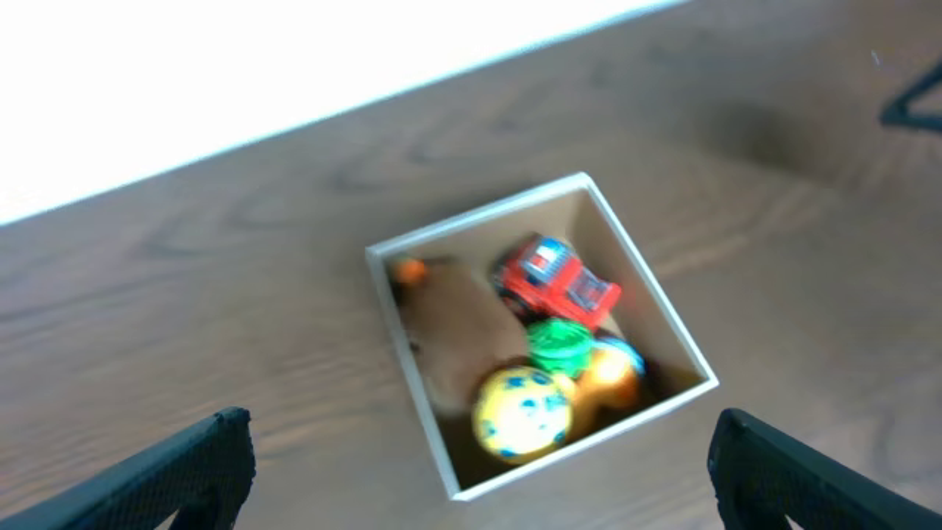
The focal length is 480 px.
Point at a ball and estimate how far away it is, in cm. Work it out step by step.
Position in the image: (521, 418)
Edge pixels: (506, 461), (539, 369)
Size in pixels = √((539 − 506)² + (461 − 369)²) = 98 px
Physical size ≈ 6.2 cm
Depth = focal length × physical size ÷ size in pixels = 480 × 6.2 ÷ 98 = 30.4 cm
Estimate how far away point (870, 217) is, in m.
0.485
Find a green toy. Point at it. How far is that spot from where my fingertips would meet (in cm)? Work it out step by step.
Where the fingertips would meet: at (470, 435), depth ≈ 9.5 cm
Green toy: at (561, 337), depth ≈ 36.3 cm
Forward = object depth − fingertip depth = 36.3 − 9.5 = 26.8 cm
Right of the fingertips ≈ 6.7 cm
Down from the fingertips ≈ 2.1 cm
Total distance = √(forward² + right² + down²) = √(26.8² + 6.7² + 2.1²) = 27.7 cm
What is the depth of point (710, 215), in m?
0.491
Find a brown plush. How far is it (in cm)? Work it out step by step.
Position in the image: (465, 331)
Edge pixels: (411, 286), (485, 376)
Size in pixels = √((485 − 411)² + (376 − 286)²) = 117 px
Physical size ≈ 9.0 cm
Depth = focal length × physical size ÷ size in pixels = 480 × 9.0 ÷ 117 = 36.9 cm
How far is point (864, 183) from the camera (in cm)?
50.4
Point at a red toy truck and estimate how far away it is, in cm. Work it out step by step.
Position in the image: (545, 281)
Edge pixels: (530, 318), (577, 257)
Size in pixels = √((577 − 530)² + (318 − 257)²) = 77 px
Physical size ≈ 6.7 cm
Depth = focal length × physical size ÷ size in pixels = 480 × 6.7 ÷ 77 = 41.8 cm
